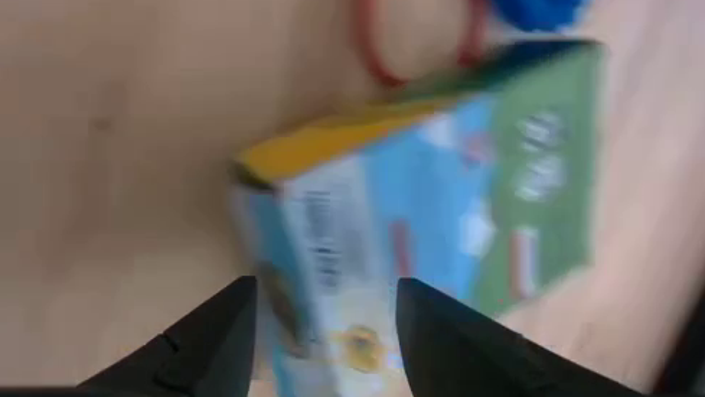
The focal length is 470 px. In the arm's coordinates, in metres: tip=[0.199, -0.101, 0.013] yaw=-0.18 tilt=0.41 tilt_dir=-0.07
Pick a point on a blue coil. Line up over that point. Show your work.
Blue coil: at (537, 9)
Spot straight below the gripper: (336, 294)
Offset right in the image ≈ 0.075 m
Offset up in the image ≈ 0.068 m
Image right, in the arm's axes = (cos(yaw), sin(yaw)) = (cos(-0.18), sin(-0.18)) = (0.984, -0.179)
Image up, in the arm's axes = (-sin(yaw), cos(yaw)) = (0.179, 0.984)
Move = offset right × image right + offset up × image up = 0.075 × (0.984, -0.179) + 0.068 × (0.179, 0.984) = (0.086, 0.053) m
Target = tip + move = (0.199, -0.101) + (0.086, 0.053) = (0.285, -0.048) m
Length of the move = √(0.086² + 0.053²) = 0.101 m
Lined up before moving (within 0.02 m)? 0.101 ≥ 0.02, so no
